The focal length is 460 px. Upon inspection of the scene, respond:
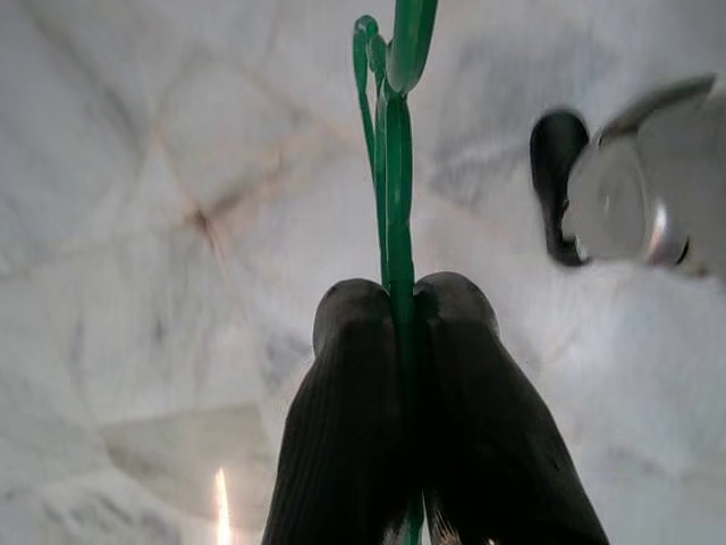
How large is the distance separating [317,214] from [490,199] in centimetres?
23.2

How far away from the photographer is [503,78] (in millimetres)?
563

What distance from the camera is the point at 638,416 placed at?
0.622 meters

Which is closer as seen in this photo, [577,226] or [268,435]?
[577,226]

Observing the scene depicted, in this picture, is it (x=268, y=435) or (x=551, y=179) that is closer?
(x=551, y=179)

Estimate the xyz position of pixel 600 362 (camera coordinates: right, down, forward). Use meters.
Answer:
(0.313, 0.128, 0.617)

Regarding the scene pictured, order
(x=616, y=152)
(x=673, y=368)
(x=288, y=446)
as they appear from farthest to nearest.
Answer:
(x=673, y=368), (x=616, y=152), (x=288, y=446)

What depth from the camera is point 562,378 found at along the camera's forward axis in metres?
0.631

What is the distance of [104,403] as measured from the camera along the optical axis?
0.821m

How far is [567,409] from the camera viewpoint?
0.638 meters

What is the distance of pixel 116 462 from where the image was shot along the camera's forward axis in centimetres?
84.2

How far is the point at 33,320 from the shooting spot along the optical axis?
0.829 metres

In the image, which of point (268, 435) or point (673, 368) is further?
point (268, 435)

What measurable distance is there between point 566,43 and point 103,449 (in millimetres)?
978

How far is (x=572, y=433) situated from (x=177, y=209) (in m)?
0.653

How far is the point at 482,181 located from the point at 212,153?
0.373 metres

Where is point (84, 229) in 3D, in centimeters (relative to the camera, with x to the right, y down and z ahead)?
(-46.6, -6.1, 76.3)

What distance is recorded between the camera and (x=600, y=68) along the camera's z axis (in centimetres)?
54.1

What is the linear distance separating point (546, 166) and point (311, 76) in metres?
0.317

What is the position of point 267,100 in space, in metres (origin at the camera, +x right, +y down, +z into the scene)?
(-0.133, -0.223, 0.620)

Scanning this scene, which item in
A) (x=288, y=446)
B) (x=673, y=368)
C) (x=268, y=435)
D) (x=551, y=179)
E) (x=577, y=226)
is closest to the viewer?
(x=288, y=446)

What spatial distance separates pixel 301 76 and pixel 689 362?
626 millimetres

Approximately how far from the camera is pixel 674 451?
0.623 m
